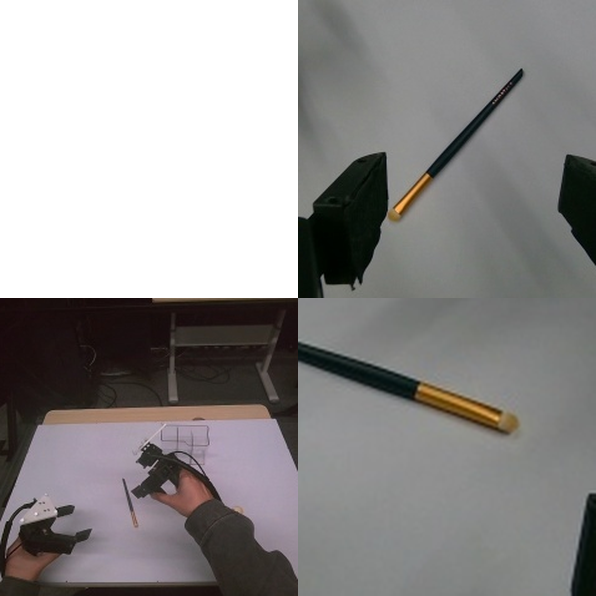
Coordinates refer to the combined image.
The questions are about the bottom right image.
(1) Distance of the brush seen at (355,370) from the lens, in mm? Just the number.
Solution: 229
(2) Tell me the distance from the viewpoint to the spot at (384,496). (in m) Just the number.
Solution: 0.193
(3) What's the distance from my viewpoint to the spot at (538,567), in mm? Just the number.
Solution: 188
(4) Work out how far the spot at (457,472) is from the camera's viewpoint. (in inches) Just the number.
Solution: 8.2
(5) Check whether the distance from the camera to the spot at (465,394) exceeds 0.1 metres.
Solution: Yes
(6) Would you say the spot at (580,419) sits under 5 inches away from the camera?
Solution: No
